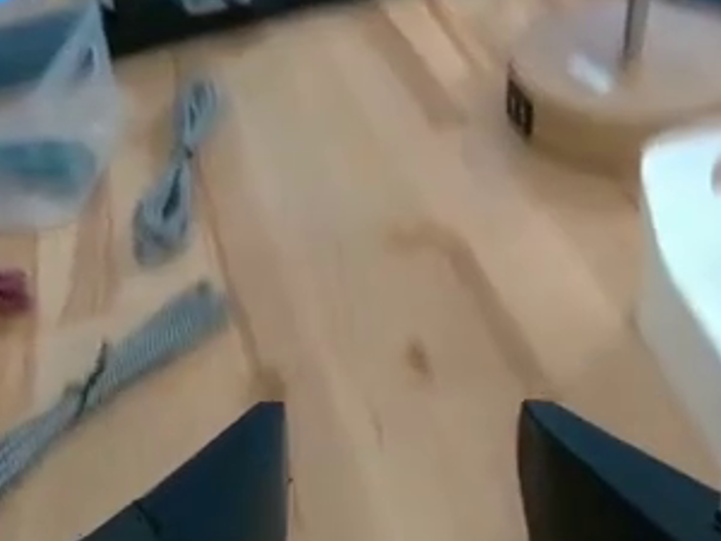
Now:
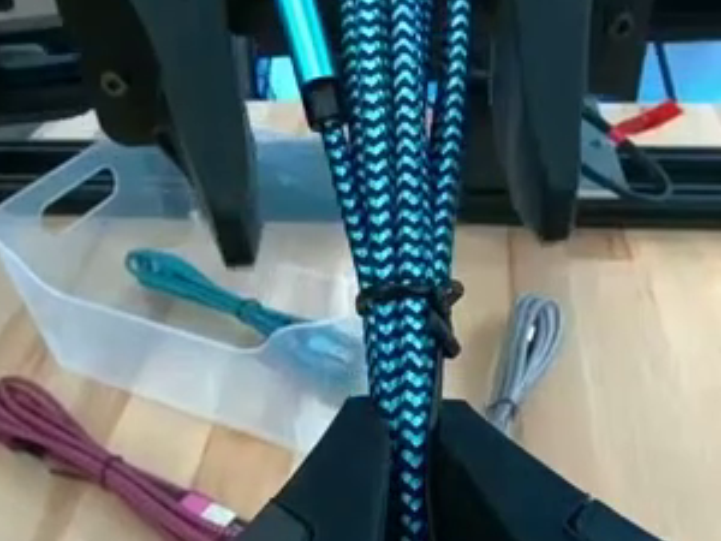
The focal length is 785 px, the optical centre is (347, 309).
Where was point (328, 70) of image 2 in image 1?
moved
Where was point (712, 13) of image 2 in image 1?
moved
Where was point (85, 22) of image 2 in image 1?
moved
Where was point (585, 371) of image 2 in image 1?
[240, 119]
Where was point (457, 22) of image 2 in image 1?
moved
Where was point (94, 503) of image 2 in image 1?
out of view
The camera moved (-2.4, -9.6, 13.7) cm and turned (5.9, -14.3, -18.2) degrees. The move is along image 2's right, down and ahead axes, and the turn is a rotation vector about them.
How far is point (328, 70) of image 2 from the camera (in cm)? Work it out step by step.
Match in image 1: it moved, so can't triangulate
Depth ≈ 11.9 cm
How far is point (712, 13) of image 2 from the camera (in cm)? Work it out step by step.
Match in image 1: it moved, so can't triangulate
Depth ≈ 17.4 cm
